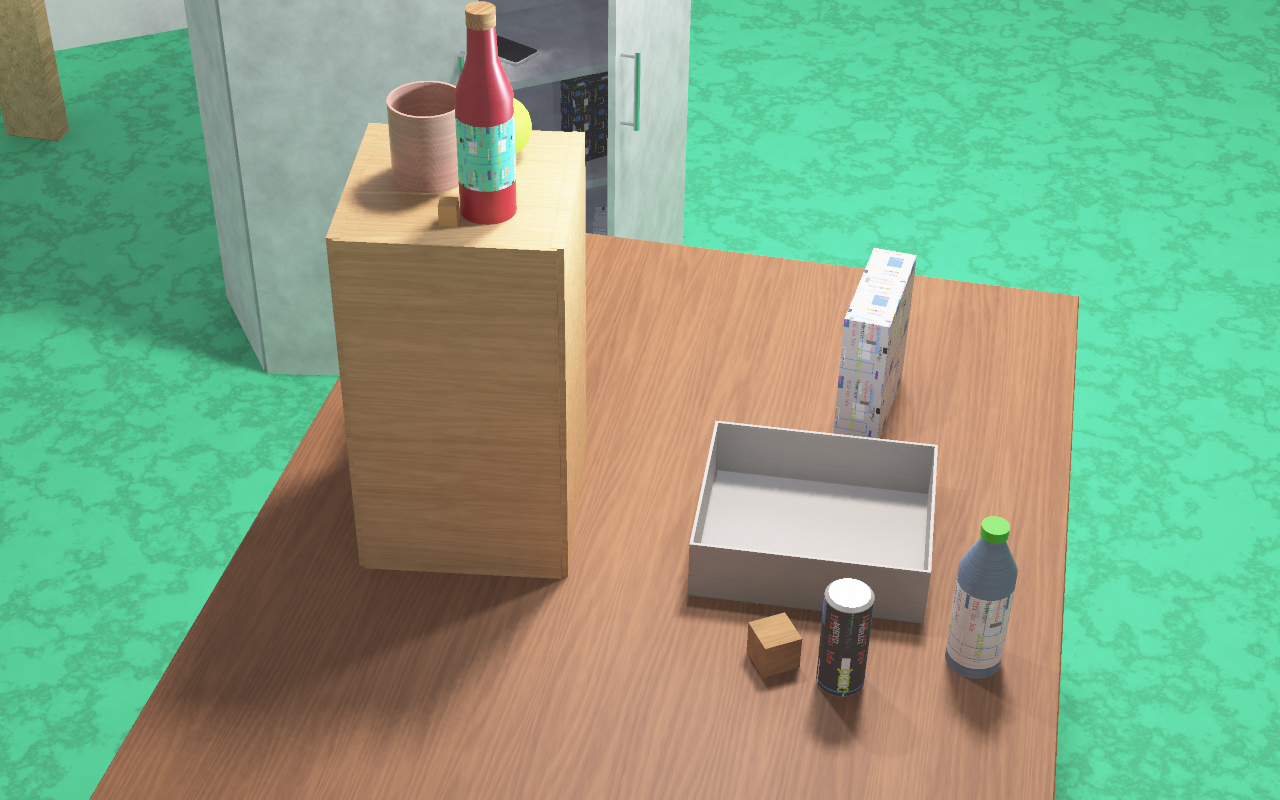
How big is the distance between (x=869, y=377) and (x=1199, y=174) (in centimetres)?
232.7

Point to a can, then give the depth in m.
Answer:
(844, 637), 1.960 m

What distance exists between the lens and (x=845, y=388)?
2.321 m

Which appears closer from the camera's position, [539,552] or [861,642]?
[861,642]

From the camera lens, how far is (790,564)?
2092mm

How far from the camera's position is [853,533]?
7.324 ft

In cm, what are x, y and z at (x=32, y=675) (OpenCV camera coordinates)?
(-98.2, 44.5, 298.0)

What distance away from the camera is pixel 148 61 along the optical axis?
4712mm

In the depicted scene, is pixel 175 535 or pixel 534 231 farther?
pixel 175 535

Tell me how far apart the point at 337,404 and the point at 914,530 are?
2.530 ft

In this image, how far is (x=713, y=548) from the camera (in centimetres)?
209.7

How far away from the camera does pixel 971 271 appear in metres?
3.979

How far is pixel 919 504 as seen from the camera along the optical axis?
2.278 meters

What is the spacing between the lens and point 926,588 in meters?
2.081

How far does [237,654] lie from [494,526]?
32.1 cm

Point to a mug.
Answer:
(423, 136)

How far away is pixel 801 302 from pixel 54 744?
134.4 centimetres

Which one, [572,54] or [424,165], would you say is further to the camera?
[572,54]

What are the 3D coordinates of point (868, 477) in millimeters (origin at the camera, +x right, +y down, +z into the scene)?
(284, 96, 2293)
